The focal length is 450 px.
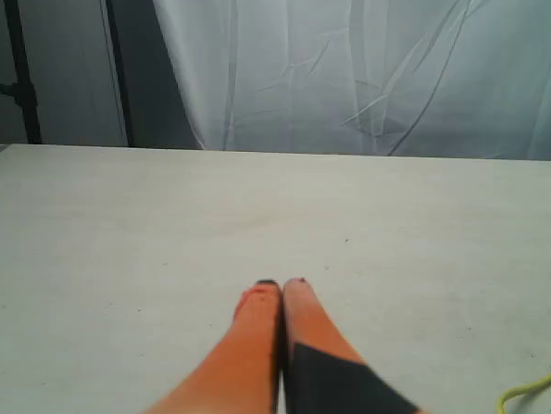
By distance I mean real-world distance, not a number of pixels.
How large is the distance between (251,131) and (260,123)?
21mm

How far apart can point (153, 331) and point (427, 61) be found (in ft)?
1.921

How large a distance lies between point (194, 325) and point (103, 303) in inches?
3.48

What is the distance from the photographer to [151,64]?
1062 millimetres

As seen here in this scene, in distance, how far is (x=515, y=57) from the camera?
70.7 cm

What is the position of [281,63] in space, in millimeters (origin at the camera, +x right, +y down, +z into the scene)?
(11, -234, 736)

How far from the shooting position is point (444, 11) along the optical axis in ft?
2.230

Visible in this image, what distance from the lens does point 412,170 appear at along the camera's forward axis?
65.6 cm

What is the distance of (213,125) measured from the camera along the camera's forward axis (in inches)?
30.49

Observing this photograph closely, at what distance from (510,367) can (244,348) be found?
1.113 ft

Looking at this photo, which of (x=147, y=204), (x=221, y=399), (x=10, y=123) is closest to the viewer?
(x=221, y=399)

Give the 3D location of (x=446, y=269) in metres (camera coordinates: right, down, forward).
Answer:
(0.169, 0.062, 0.455)

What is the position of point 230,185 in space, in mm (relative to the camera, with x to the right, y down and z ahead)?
(-61, -29, 609)

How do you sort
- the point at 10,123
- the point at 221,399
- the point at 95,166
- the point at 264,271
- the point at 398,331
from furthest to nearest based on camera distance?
1. the point at 10,123
2. the point at 95,166
3. the point at 264,271
4. the point at 398,331
5. the point at 221,399

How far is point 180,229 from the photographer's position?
20.28 inches

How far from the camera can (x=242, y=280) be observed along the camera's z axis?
0.438 meters

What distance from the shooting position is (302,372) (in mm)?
77

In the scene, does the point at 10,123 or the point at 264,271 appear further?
the point at 10,123

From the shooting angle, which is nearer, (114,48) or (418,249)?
(418,249)

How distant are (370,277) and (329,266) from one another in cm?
4.2

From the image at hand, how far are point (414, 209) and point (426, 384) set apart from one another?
0.261 m

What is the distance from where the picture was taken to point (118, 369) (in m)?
0.348

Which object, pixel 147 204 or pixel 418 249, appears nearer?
pixel 418 249
